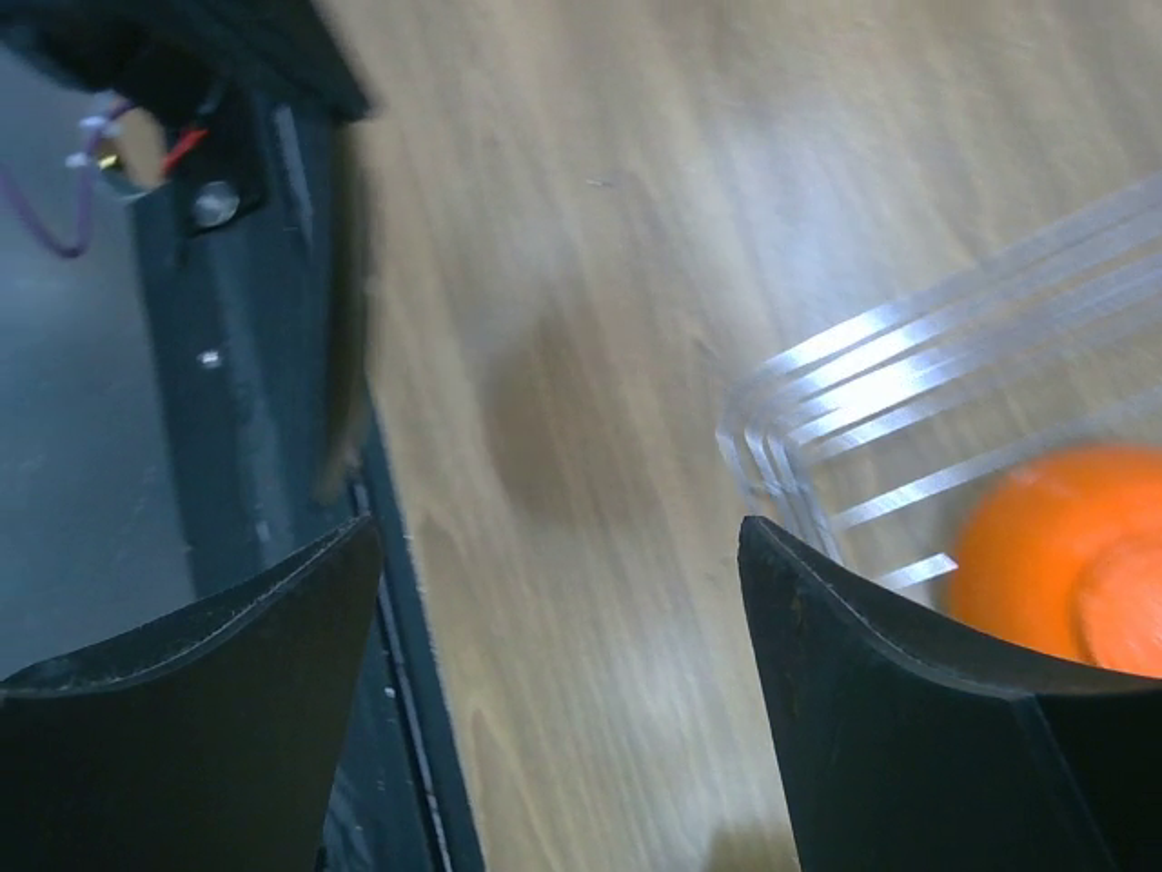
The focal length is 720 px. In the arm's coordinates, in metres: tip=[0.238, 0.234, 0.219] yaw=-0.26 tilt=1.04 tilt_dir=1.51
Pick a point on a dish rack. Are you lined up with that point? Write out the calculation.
Dish rack: at (868, 435)
Where the gripper would land if lowered straight down: (708, 534)
Gap right in the picture ≈ 0.075 m
Gap up in the picture ≈ 0.044 m
Picture right, in the arm's axes = (cos(yaw), sin(yaw)) = (cos(-0.26), sin(-0.26)) = (0.966, -0.257)
Picture up, in the arm's axes = (-sin(yaw), cos(yaw)) = (0.257, 0.966)
Move = gap right × picture right + gap up × picture up = 0.075 × (0.966, -0.257) + 0.044 × (0.257, 0.966) = (0.084, 0.023) m
Goal = tip + move = (0.238, 0.234) + (0.084, 0.023) = (0.322, 0.257) m
Length of the move = √(0.084² + 0.023²) = 0.087 m
Lined up (within 0.02 m)? 0.087 ≥ 0.02, so no
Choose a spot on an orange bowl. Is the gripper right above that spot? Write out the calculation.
Orange bowl: at (1059, 553)
Where the gripper would land if lowered straight down: (708, 534)
Gap right in the picture ≈ 0.127 m
Gap up in the picture ≈ -0.008 m
Picture right, in the arm's axes = (cos(yaw), sin(yaw)) = (cos(-0.26), sin(-0.26)) = (0.966, -0.257)
Picture up, in the arm's axes = (-sin(yaw), cos(yaw)) = (0.257, 0.966)
Move = gap right × picture right + gap up × picture up = 0.127 × (0.966, -0.257) + (-0.008) × (0.257, 0.966) = (0.121, -0.040) m
Goal = tip + move = (0.238, 0.234) + (0.121, -0.040) = (0.359, 0.194) m
Length of the move = √(0.121² + (-0.040)²) = 0.127 m
Lined up (within 0.02 m)? 0.127 ≥ 0.02, so no
